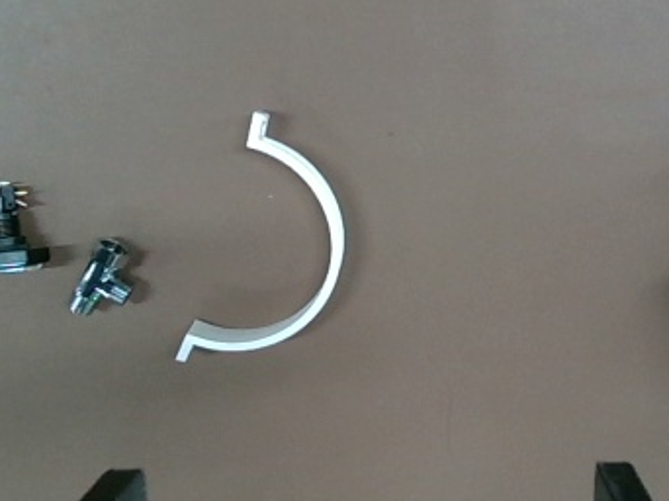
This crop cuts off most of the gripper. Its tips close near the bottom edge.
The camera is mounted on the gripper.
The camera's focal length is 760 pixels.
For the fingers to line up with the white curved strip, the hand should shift 14.8 cm to the left.
